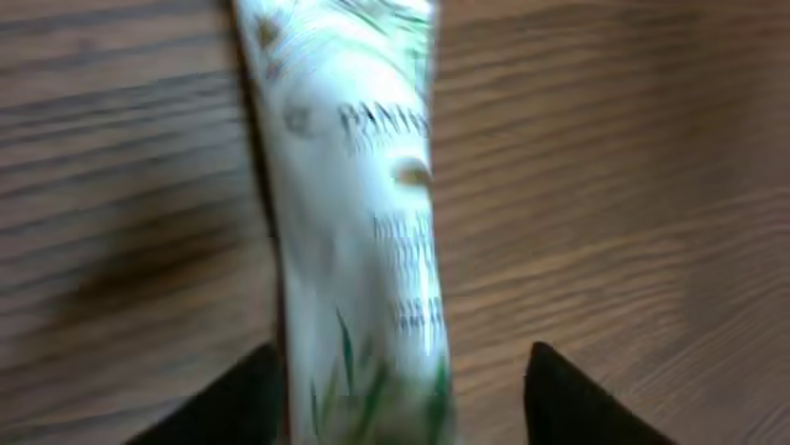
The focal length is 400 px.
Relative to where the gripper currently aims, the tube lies 16 millimeters left and 66 millimeters up.
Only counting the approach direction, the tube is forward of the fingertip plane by 54 millimeters.
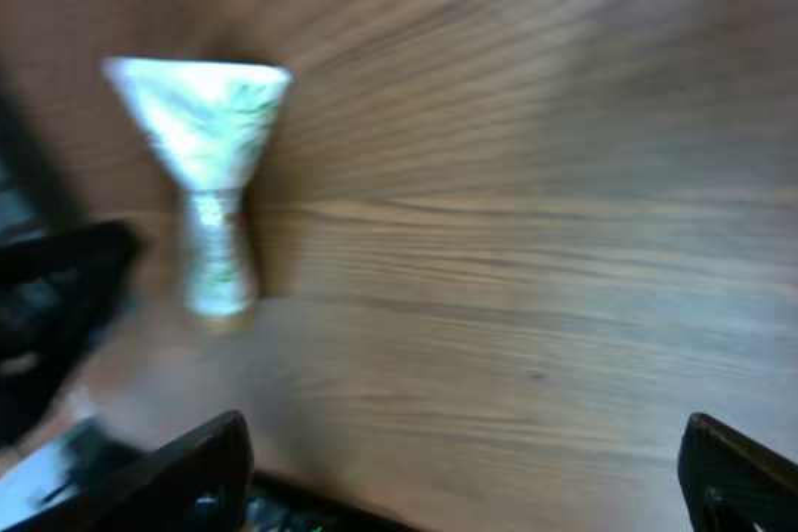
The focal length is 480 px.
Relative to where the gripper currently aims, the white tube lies 135 millimeters left and 44 millimeters up.
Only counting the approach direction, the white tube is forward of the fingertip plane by 185 millimeters.
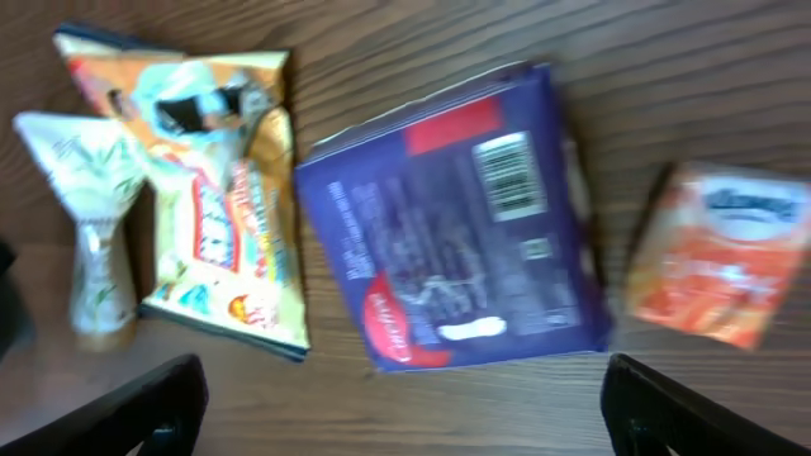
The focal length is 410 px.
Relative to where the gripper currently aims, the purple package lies 17 millimeters right and 14 millimeters up.
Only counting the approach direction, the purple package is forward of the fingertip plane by 87 millimeters.
